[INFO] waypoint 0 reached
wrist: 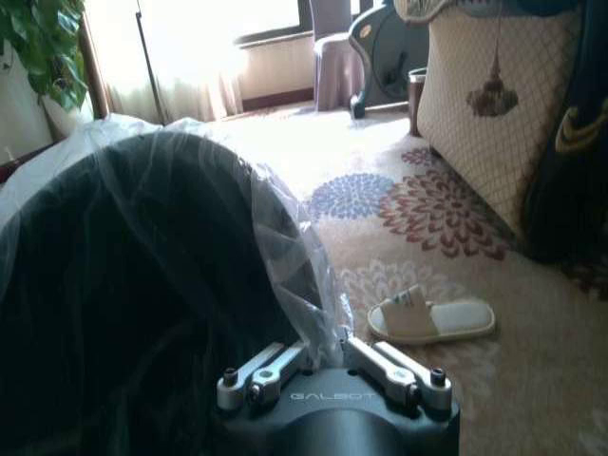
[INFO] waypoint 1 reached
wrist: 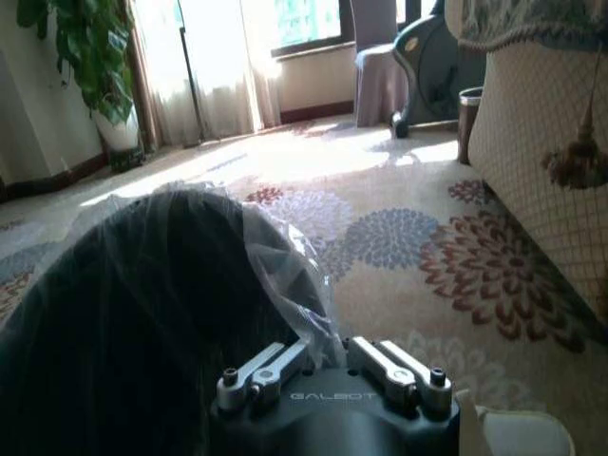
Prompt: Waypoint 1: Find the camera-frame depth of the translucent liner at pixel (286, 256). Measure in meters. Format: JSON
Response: {"answer_m": 0.18}

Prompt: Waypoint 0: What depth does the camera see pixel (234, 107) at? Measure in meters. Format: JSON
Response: {"answer_m": 3.11}

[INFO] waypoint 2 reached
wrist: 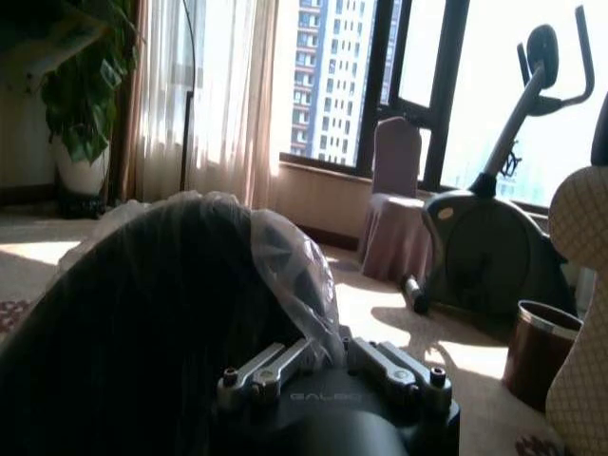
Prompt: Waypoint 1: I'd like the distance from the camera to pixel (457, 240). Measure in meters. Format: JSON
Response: {"answer_m": 1.08}

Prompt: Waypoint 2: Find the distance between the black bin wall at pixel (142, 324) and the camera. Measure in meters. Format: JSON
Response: {"answer_m": 0.20}

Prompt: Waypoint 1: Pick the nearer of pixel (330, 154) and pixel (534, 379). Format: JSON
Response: {"answer": "pixel (534, 379)"}

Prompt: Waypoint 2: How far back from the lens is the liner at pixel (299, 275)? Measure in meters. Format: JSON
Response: {"answer_m": 0.20}

